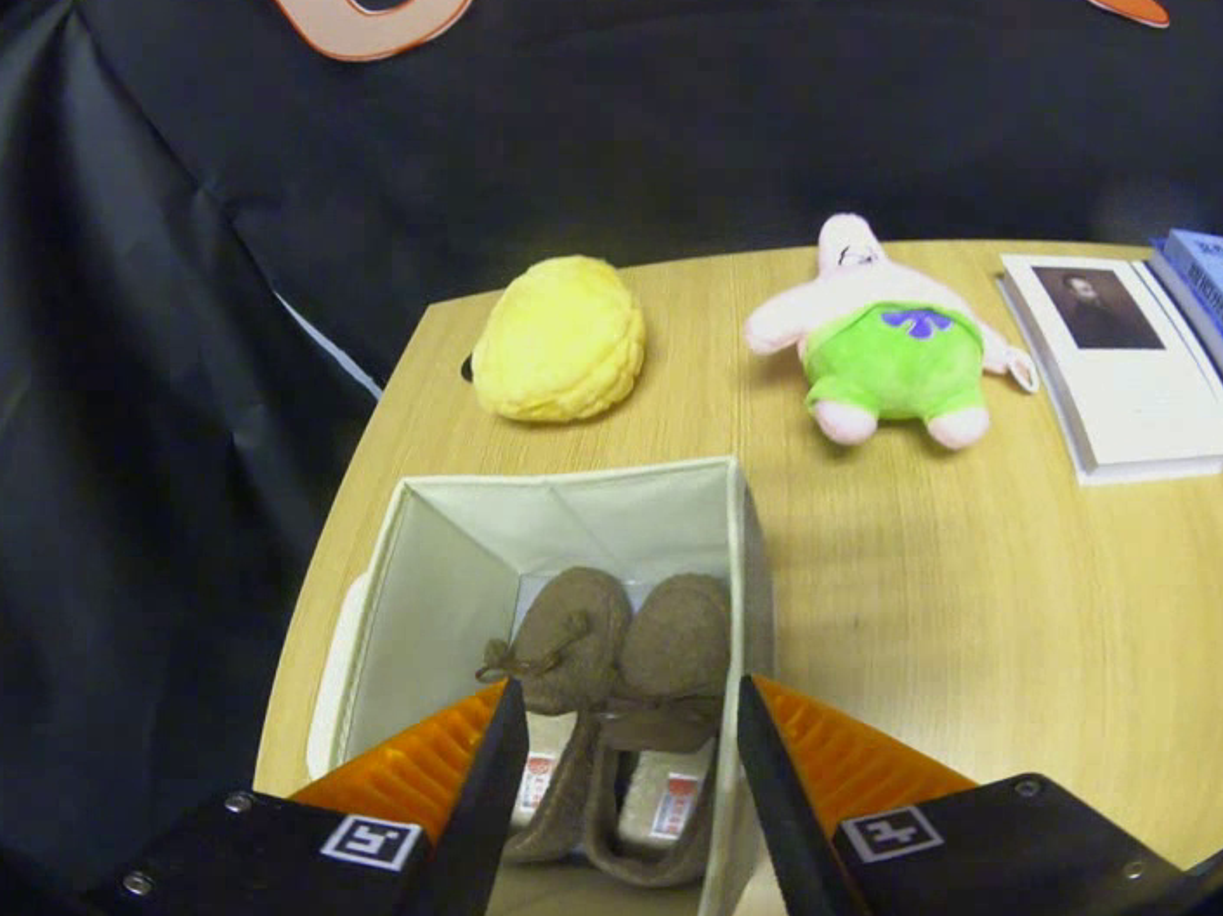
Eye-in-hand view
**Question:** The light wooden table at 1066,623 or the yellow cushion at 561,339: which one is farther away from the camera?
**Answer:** The yellow cushion.

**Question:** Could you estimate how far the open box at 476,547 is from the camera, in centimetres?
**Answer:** Roughly 35.5 cm.

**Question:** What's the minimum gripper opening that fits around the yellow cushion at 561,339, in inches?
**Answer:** Roughly 5.6 in.

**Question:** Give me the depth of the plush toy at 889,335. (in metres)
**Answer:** Roughly 0.344 m.

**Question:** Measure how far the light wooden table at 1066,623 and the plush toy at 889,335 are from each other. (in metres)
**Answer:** Roughly 0.263 m.

